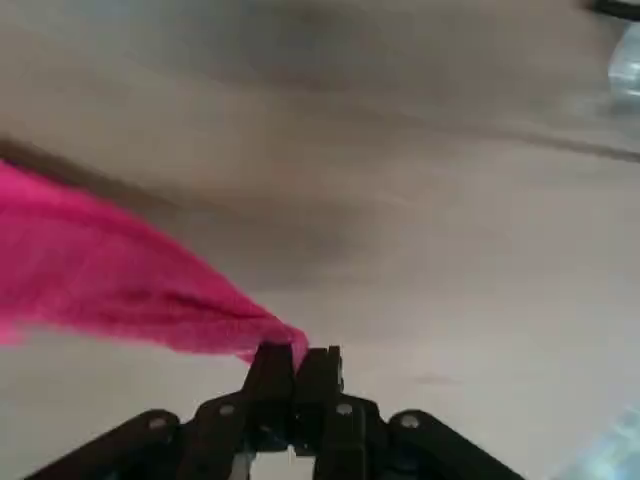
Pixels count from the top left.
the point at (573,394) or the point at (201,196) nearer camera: the point at (201,196)
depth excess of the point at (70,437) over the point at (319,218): 0.093 meters
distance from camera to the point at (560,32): 0.183 meters
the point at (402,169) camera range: 0.214 meters
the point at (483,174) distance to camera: 0.222 meters
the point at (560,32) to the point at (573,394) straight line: 0.350 meters
